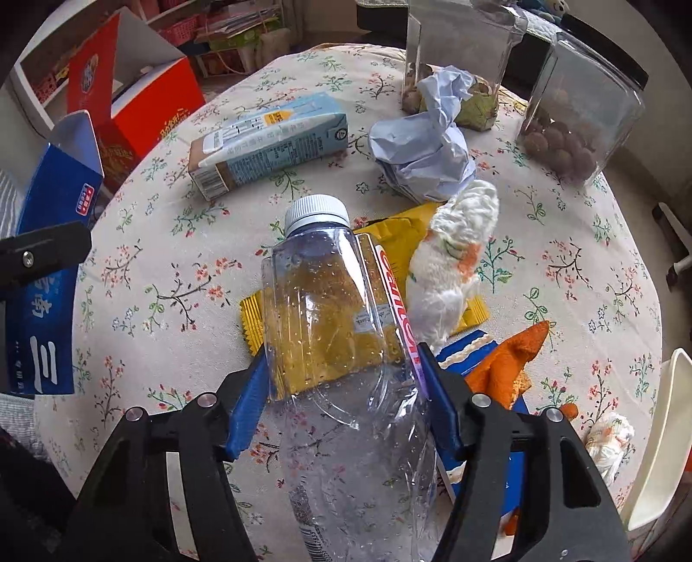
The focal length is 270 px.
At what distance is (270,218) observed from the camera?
170mm

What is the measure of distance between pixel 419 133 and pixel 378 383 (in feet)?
0.486

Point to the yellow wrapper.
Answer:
(472, 309)

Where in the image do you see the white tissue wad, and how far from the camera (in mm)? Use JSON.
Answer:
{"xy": [450, 268], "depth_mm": 109}

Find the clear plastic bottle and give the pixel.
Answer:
(342, 346)

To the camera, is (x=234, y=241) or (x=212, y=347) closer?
(x=212, y=347)

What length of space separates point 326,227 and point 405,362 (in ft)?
0.213

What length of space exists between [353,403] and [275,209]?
0.446 feet

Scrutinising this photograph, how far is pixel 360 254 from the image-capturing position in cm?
10.9

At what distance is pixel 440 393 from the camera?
8.1 centimetres

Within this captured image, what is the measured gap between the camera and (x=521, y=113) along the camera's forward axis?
217 millimetres

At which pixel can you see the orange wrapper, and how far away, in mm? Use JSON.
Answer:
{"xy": [506, 363], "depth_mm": 98}

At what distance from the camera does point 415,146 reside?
14.7 centimetres

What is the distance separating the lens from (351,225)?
164 mm

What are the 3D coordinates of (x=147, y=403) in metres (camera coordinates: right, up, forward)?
(-0.130, -0.079, 0.125)

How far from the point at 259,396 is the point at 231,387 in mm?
13

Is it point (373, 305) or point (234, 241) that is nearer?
point (373, 305)

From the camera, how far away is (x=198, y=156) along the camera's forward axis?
15.4 centimetres

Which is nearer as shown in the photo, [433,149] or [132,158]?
[433,149]

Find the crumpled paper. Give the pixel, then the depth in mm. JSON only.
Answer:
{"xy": [426, 147], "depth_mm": 147}

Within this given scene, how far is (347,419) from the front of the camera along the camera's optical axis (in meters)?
0.081

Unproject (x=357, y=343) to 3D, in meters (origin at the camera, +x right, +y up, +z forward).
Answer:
(0.004, -0.022, 0.094)
